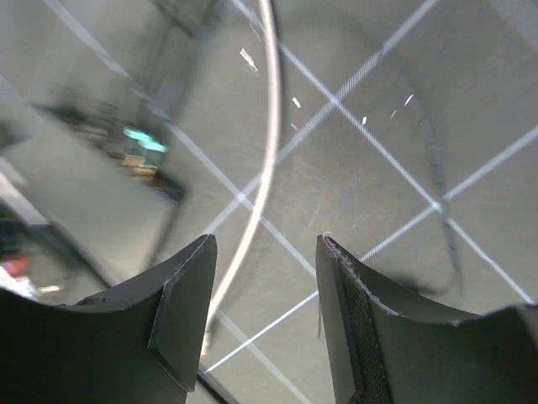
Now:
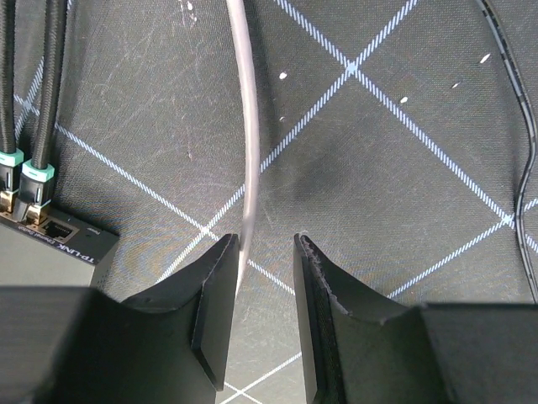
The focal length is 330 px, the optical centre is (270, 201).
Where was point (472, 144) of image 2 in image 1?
[407, 150]
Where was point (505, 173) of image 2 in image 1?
[430, 171]
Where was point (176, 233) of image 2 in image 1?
[222, 197]
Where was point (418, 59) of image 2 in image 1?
[371, 96]
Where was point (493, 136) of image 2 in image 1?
[419, 146]
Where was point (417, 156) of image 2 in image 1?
[373, 155]
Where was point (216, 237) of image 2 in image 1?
[247, 202]
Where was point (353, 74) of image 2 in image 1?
[335, 103]
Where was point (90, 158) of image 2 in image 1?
[182, 142]
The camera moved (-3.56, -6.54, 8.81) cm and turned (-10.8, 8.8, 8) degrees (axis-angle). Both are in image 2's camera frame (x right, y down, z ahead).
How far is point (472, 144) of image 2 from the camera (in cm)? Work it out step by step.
In image 1: (407, 150)
Lens distortion: small
Corrected for the turn = (407, 150) rotated by (10.8, -8.8, -8) degrees = (344, 72)
Disparity in x = 344 - 472 = -128 px
Pixels from centre = 344 - 270 = 74 px
Depth = (focal length * move right - pixels from centre * move ahead) / disparity = (330 * (-3.56) - 74 * 8.81) / (-128) = (-1174.8 - 651.94) / (-128) = -1826.74 / (-128) = 14.3 cm
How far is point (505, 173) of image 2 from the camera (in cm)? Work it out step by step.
In image 1: (430, 171)
Lens distortion: small
Corrected for the turn = (430, 171) rotated by (10.8, -8.8, -8) degrees = (367, 92)
Disparity in x = 367 - 505 = -138 px
Pixels from centre = 367 - 270 = 97 px
Depth = (focal length * move right - pixels from centre * move ahead) / disparity = (330 * (-3.56) - 97 * 8.81) / (-138) = (-1174.8 - 854.57) / (-138) = -2029.37 / (-138) = 14.7 cm
